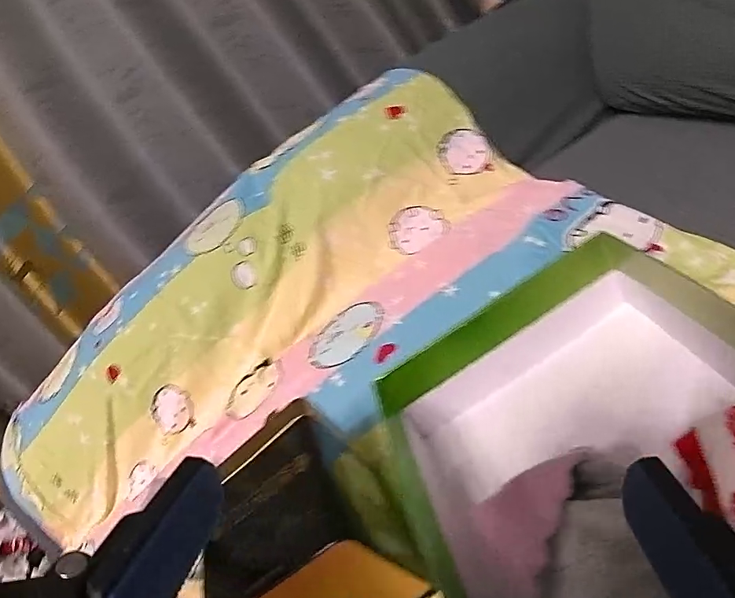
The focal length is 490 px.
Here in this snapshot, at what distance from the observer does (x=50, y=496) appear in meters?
0.640

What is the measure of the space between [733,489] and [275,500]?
9.91 inches

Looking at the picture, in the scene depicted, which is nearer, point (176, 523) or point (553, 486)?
point (176, 523)

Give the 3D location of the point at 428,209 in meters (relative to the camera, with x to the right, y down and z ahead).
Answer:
(0.081, -0.120, 0.639)

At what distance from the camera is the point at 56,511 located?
2.108 ft

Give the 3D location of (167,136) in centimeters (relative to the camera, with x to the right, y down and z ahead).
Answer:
(-44.9, -35.9, 96.7)

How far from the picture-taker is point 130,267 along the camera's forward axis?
1018 mm

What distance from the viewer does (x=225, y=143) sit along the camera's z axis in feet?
3.314

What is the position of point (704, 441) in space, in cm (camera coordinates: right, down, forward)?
(16.5, 7.0, 18.8)

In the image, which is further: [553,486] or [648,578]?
[553,486]

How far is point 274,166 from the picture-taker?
0.696 m

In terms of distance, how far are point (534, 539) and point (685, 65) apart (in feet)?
1.913

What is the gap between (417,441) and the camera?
0.333 m

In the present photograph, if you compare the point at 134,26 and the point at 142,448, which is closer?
the point at 142,448

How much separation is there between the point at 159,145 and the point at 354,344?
73.8cm

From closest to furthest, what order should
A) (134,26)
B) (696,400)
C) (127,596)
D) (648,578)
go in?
(127,596) → (648,578) → (696,400) → (134,26)

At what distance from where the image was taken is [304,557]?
0.223 m

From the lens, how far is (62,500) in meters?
0.645

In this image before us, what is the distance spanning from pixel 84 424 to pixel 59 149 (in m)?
0.625

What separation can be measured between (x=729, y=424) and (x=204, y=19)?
45.58 inches

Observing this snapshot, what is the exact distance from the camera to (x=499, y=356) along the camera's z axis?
0.339 meters

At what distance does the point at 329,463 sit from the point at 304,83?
0.953 m

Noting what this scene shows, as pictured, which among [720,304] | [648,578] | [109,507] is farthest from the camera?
[109,507]
